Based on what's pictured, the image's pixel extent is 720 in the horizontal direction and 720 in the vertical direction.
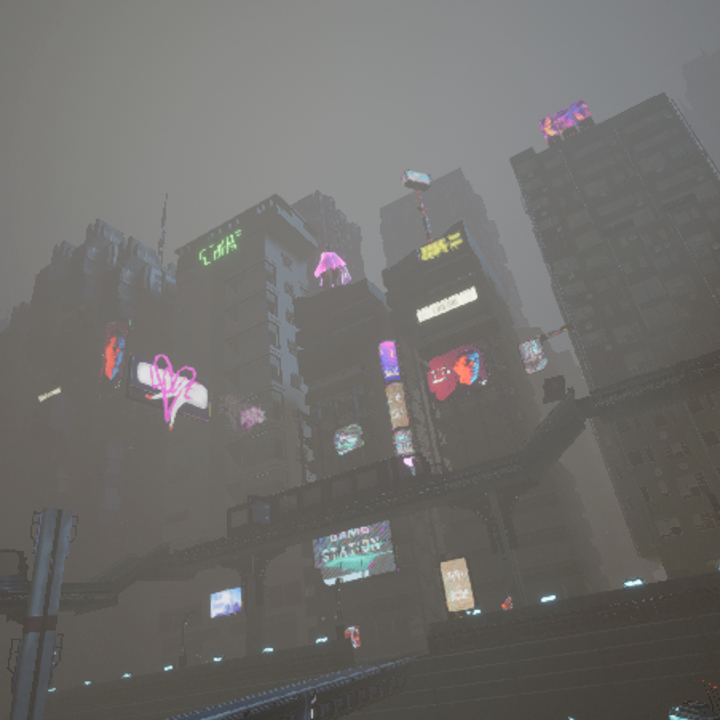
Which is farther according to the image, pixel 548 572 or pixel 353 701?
pixel 548 572

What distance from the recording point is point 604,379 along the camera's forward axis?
4655 centimetres

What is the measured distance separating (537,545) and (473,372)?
17.7 metres

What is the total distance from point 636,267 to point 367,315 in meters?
31.9

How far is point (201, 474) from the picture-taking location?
77.0m

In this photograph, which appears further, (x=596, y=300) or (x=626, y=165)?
(x=626, y=165)

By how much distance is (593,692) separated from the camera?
102ft

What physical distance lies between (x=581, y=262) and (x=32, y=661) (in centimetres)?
5911

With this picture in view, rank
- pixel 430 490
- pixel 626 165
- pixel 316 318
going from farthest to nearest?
pixel 316 318, pixel 626 165, pixel 430 490

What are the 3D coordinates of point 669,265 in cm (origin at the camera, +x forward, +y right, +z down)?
(4833, 3073, -935)

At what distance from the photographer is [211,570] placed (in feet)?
229

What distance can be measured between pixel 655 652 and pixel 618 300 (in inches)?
1256

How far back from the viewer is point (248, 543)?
50373mm

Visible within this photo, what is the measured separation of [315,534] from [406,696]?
16292mm

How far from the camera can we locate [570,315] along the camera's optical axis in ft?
163

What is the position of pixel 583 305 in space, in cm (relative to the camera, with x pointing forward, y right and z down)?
(5000, 2267, -552)

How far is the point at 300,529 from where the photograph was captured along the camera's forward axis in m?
47.8

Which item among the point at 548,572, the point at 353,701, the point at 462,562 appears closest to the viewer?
the point at 353,701

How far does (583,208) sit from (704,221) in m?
12.4

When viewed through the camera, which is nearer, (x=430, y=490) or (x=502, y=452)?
(x=430, y=490)

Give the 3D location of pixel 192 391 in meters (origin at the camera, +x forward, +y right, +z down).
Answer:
(78.98, -24.91, 4.72)

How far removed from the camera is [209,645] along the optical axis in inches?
2587

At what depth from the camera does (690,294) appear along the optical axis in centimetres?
4634
